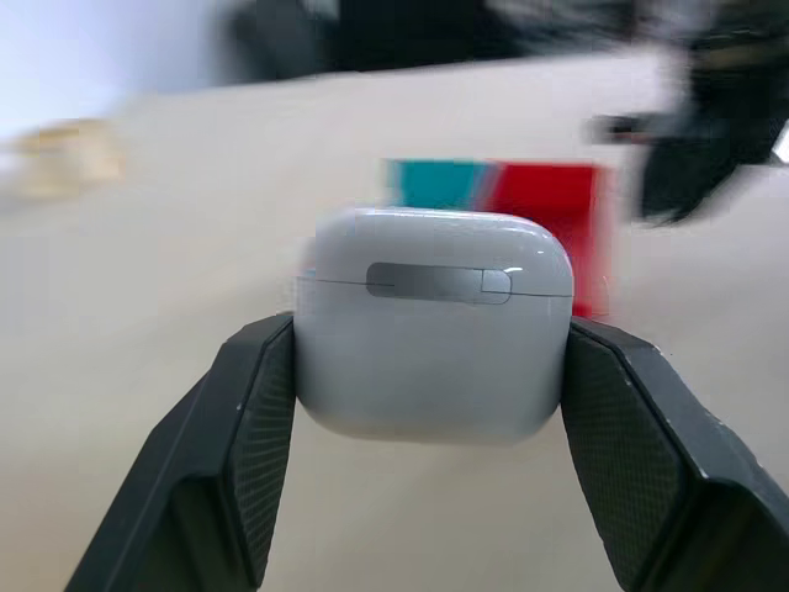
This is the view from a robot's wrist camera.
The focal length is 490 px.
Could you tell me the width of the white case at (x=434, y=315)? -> 5.0 cm
